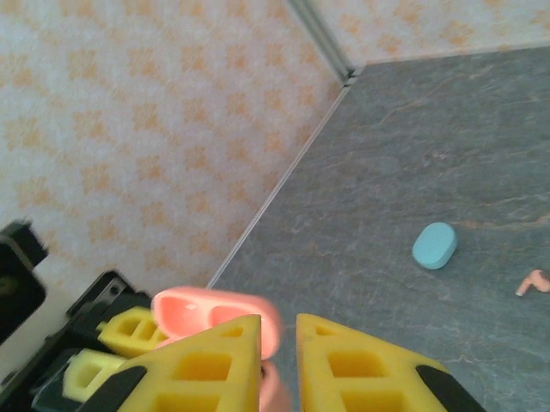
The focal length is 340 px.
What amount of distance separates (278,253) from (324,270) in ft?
0.37

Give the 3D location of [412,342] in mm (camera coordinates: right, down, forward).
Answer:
(158, 163, 391)

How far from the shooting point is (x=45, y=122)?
1.745 feet

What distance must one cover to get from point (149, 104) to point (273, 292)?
40.6 cm

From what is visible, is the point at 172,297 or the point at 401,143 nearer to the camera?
the point at 172,297

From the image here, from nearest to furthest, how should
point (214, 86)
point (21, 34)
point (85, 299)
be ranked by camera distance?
1. point (85, 299)
2. point (21, 34)
3. point (214, 86)

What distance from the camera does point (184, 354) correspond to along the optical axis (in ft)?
0.23

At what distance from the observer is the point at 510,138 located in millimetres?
452

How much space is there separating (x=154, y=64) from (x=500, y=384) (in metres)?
0.67

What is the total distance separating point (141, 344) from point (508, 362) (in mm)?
350

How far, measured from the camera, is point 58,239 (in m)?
0.58

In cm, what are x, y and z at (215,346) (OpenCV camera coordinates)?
(-1.4, 3.1, 7.2)

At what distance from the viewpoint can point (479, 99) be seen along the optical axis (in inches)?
20.47

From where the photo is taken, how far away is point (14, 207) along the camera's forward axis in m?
0.54

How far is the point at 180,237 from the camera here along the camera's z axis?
28.01 inches

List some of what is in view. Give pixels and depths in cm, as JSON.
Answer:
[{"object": "loose salmon earbud", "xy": [534, 281], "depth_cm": 34.1}, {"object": "blue case", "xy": [433, 245], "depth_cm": 41.3}]

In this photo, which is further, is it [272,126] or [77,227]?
[272,126]

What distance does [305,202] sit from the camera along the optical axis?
0.65 metres
